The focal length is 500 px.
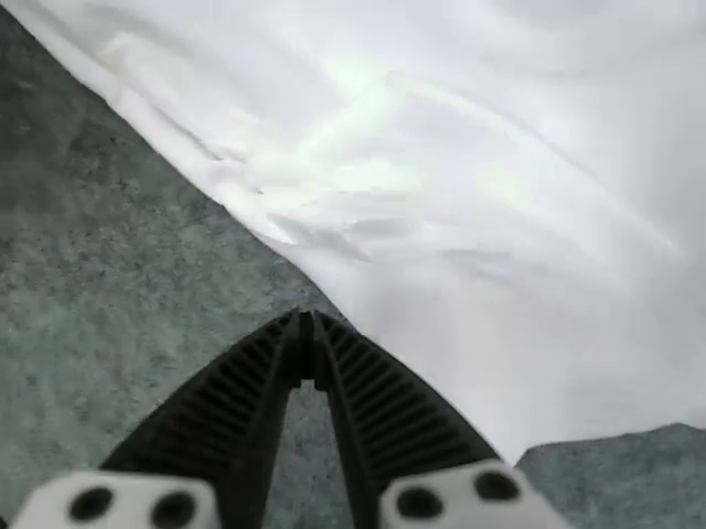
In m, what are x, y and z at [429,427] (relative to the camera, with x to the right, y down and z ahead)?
(0.015, 0.031, 0.091)

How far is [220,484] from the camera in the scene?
3.04 inches

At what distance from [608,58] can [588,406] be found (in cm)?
11.4

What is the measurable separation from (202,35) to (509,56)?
8.9 cm

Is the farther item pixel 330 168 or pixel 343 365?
pixel 330 168

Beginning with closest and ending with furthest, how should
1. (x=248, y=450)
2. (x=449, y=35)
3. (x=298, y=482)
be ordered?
(x=248, y=450), (x=449, y=35), (x=298, y=482)

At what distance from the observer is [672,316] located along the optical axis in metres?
0.17

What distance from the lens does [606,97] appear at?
5.92 inches

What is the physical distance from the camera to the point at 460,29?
0.14 meters

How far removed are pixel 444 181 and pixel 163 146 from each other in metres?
0.09

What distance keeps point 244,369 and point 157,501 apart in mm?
37

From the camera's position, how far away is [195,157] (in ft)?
0.51

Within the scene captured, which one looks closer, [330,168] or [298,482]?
[330,168]

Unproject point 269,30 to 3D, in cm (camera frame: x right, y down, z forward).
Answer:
(-2.2, -6.5, 14.4)

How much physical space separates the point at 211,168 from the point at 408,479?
112mm

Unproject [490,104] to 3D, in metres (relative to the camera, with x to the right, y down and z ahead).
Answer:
(0.043, -0.046, 0.151)

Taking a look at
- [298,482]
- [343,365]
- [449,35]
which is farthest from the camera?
[298,482]

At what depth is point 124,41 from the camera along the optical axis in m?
0.15

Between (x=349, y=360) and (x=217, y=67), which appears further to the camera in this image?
(x=217, y=67)

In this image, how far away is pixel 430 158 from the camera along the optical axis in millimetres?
155

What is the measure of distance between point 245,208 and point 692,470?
0.715 feet

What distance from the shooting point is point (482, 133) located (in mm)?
153

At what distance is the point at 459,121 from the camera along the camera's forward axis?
0.496 ft
